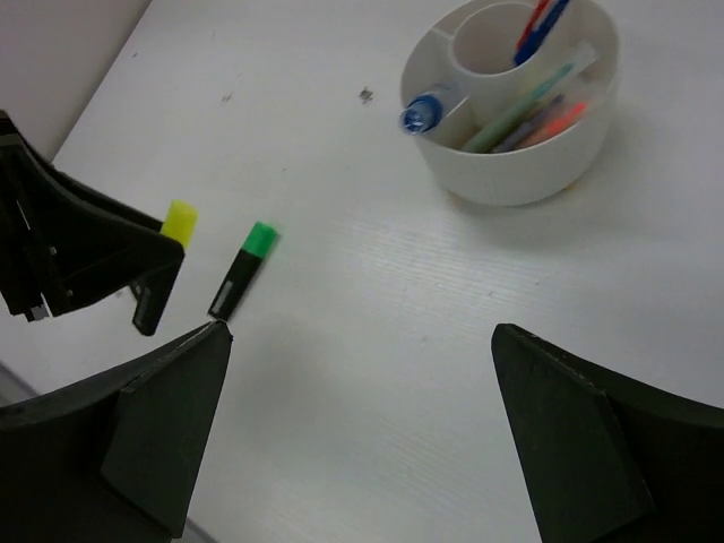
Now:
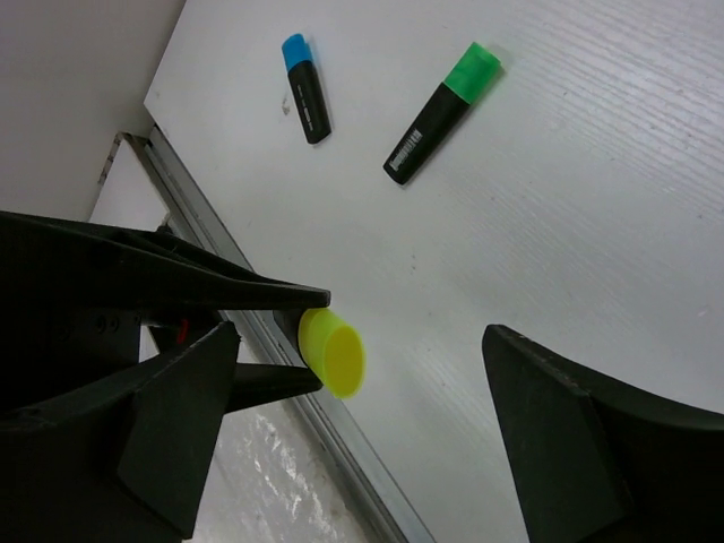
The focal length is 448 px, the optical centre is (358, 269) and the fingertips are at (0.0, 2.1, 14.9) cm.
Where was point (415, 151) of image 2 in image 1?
[230, 295]
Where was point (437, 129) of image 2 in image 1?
[243, 279]
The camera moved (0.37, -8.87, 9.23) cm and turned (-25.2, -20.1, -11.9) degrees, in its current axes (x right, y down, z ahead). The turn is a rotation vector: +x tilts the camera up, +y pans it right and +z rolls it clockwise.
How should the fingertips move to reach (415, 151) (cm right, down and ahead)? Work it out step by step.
In image 1: (230, 295)
Lens distortion: small
Corrected for the turn = (230, 295) rotated by (25.2, 20.1, 11.9) degrees = (407, 79)
Parallax in y = 79 - 151 = -72 px
Pixels from centre = 79 - 269 = -190 px
Depth = (focal length × move down - pixels from centre × move ahead) / parallax = (448 × (-8.87) - (-190) × 9.23) / (-72) = (-3973.76 - (-1753.7)) / (-72) = -2220.06 / (-72) = 30.8 cm
Right of the camera = (x - centre x) × depth / focal length = (415 - 358) × 30.8 / 448 = 3.9 cm
Down from the camera = (y - centre y) × depth / focal length = (151 - 269) × 30.8 / 448 = -8.1 cm
From the fingertips = (right, down, depth) - fingertips = (3.9, -8.1, 30.8) - (0.0, 2.1, 14.9) = (3.9, -10.2, 15.9) cm
If I closed now, would that point be between the fingertips? no
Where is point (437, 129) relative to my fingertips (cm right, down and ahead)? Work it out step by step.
In image 1: (243, 279)
Lens distortion: small
Corrected for the turn = (243, 279) rotated by (25.2, 20.1, 11.9) degrees = (423, 63)
Parallax in y = 63 - 129 = -66 px
Pixels from centre = 63 - 269 = -206 px
Depth = (focal length × move down - pixels from centre × move ahead) / parallax = (448 × (-8.87) - (-206) × 9.23) / (-66) = (-3973.76 - (-1901.38)) / (-66) = -2072.38 / (-66) = 31.4 cm
Right of the camera = (x - centre x) × depth / focal length = (437 - 358) × 31.4 / 448 = 5.5 cm
Down from the camera = (y - centre y) × depth / focal length = (129 - 269) × 31.4 / 448 = -9.8 cm
From the fingertips = (right, down, depth) - fingertips = (5.5, -9.8, 31.4) - (0.0, 2.1, 14.9) = (5.5, -11.9, 16.5) cm
If I closed now, would that point be between the fingertips? no
